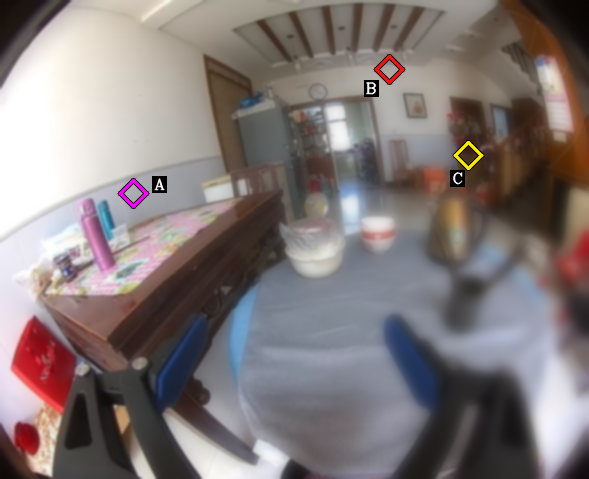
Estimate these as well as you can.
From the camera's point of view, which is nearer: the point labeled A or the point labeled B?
The point labeled A.
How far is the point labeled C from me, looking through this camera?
3.32m.
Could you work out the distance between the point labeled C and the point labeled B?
2.42m.
